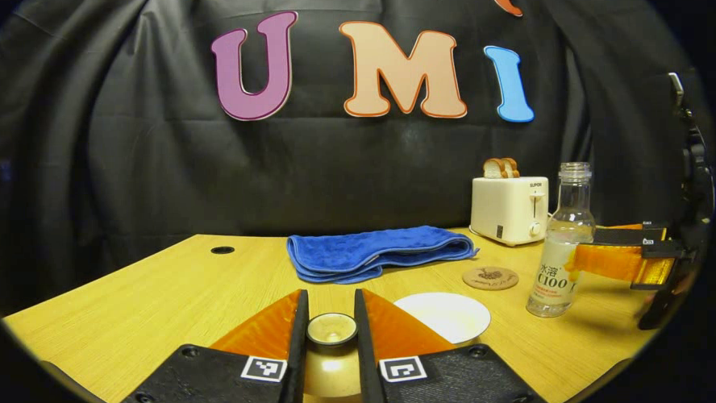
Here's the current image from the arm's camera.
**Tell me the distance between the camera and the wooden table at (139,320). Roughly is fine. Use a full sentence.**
In this image, the depth of the wooden table at (139,320) is roughly 189 millimeters.

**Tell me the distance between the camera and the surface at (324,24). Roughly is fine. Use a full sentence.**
In this image, the depth of the surface at (324,24) is roughly 565 millimeters.

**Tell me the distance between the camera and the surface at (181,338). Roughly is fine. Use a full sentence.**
In this image, the depth of the surface at (181,338) is roughly 186 millimeters.

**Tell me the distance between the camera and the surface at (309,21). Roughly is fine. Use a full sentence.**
In this image, the depth of the surface at (309,21) is roughly 559 millimeters.

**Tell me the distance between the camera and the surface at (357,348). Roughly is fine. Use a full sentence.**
In this image, the depth of the surface at (357,348) is roughly 99 millimeters.

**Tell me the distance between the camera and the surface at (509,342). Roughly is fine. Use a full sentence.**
In this image, the depth of the surface at (509,342) is roughly 190 millimeters.

